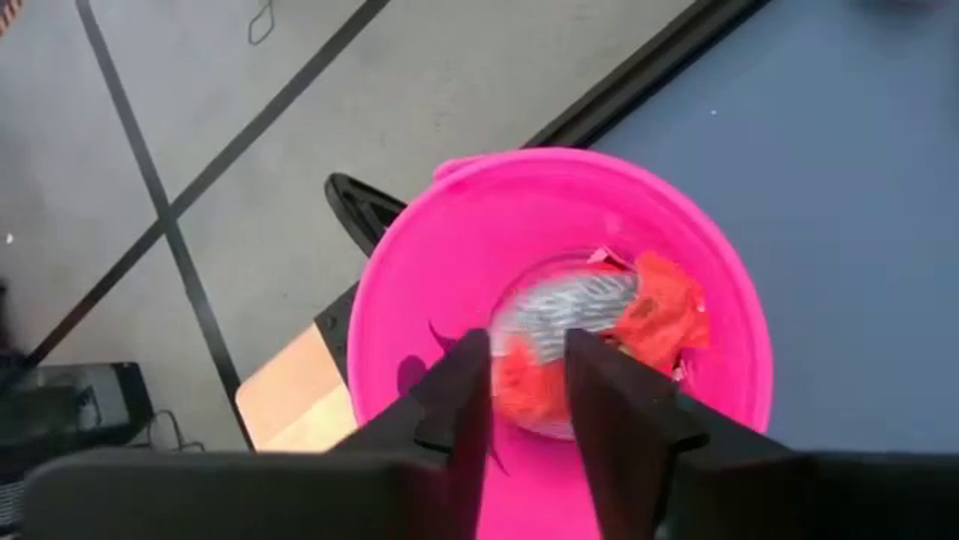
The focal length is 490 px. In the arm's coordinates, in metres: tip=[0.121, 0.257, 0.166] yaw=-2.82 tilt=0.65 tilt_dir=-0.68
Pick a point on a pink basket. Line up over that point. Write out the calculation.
Pink basket: pixel (520, 209)
Where the gripper would land: (620, 363)
Offset right in the picture ≈ -0.027 m
Offset up in the picture ≈ 0.063 m
Picture right, in the arm's axes = (cos(yaw), sin(yaw)) = (cos(-2.82), sin(-2.82)) = (-0.949, -0.316)
Picture up, in the arm's axes = (-sin(yaw), cos(yaw)) = (0.316, -0.949)
Move = offset right × picture right + offset up × picture up = -0.027 × (-0.949, -0.316) + 0.063 × (0.316, -0.949) = (0.046, -0.051) m
Target = tip + move = (0.121, 0.257) + (0.046, -0.051) = (0.167, 0.206) m
Length of the move = √(0.046² + (-0.051)²) = 0.069 m
Lined up already (within 0.02 m)? 0.069 ≥ 0.02, so no
